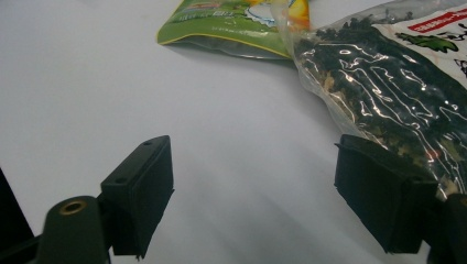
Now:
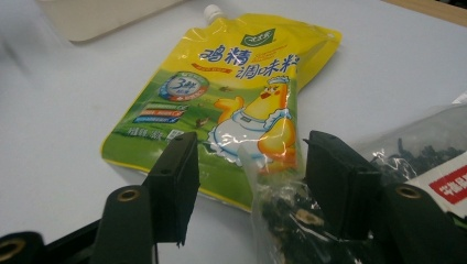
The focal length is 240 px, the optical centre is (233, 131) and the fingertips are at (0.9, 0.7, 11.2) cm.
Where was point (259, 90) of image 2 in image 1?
out of view
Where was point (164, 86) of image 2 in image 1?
out of view
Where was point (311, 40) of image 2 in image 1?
out of view
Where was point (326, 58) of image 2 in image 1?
out of view
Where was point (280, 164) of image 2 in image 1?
[300, 26]
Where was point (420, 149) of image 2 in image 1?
[402, 14]
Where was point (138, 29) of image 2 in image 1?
out of view
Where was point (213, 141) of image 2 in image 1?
[248, 13]
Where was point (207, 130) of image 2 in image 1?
[243, 9]
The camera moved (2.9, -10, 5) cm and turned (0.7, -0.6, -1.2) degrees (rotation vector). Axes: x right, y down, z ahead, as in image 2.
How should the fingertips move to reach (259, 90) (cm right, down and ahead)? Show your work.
Match in image 1: out of view, so can't triangulate
Estimated depth ≈ 18.0 cm
Right of the camera = (x − centre x) × depth ÷ focal length = (259 − 233) × 18.0 ÷ 240 = 1.9 cm
Down from the camera = (y − centre y) × depth ÷ focal length = (90 − 131) × 18.0 ÷ 240 = -3.1 cm
From the fingertips = (right, down, depth) − fingertips = (1.9, -3.1, 18.0) − (0.9, 0.7, 11.2) = (1.0, -3.8, 6.8) cm
Between the fingers? no
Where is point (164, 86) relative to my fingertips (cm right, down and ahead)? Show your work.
Match in image 1: out of view, so can't triangulate
Estimated depth ≈ 19.4 cm
Right of the camera = (x − centre x) × depth ÷ focal length = (164 − 233) × 19.4 ÷ 240 = -5.6 cm
Down from the camera = (y − centre y) × depth ÷ focal length = (86 − 131) × 19.4 ÷ 240 = -3.6 cm
From the fingertips = (right, down, depth) − fingertips = (-5.6, -3.6, 19.4) − (0.9, 0.7, 11.2) = (-6.5, -4.3, 8.2) cm
Between the fingers? no
